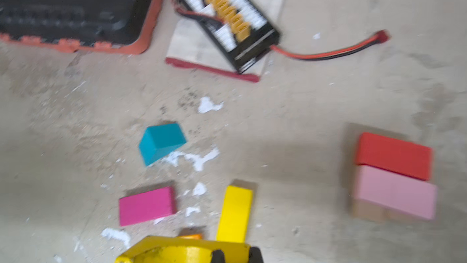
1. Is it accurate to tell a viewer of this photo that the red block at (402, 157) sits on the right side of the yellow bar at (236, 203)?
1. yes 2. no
1.
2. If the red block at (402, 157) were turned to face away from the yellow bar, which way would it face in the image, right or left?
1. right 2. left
1.
